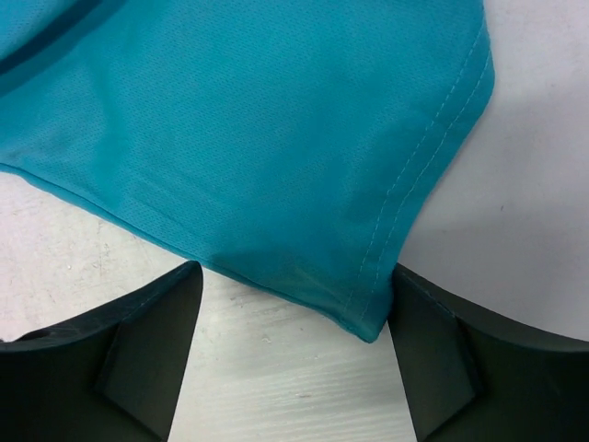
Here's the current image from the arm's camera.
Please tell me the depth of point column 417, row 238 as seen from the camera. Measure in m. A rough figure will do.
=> 0.14 meters
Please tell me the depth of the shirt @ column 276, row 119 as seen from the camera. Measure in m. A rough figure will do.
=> 0.14 meters
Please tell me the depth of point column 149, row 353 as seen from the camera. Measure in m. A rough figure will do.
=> 0.10 meters
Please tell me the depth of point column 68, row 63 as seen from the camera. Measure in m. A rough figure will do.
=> 0.16 meters
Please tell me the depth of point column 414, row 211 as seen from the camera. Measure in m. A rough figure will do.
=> 0.14 meters
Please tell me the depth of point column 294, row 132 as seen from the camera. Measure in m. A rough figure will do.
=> 0.14 meters
